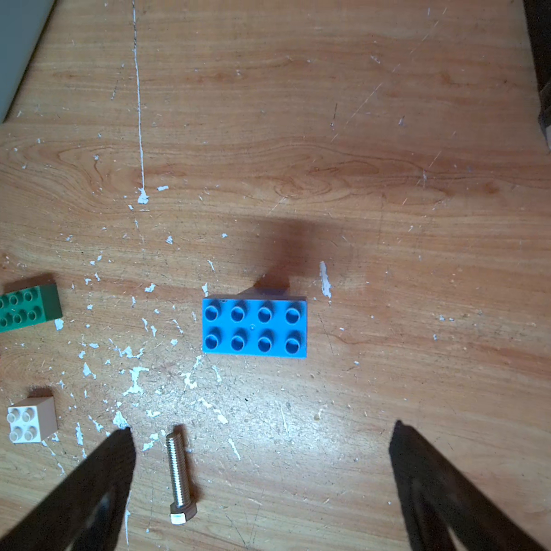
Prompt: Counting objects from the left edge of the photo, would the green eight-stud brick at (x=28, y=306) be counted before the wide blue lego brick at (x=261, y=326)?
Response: yes

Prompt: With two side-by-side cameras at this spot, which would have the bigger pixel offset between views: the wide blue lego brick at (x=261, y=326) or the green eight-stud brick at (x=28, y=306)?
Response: the wide blue lego brick

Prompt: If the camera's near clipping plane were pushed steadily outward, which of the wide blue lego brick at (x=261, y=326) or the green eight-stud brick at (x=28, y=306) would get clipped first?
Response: the wide blue lego brick

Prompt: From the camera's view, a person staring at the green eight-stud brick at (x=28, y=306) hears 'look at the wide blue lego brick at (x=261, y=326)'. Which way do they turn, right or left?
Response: right

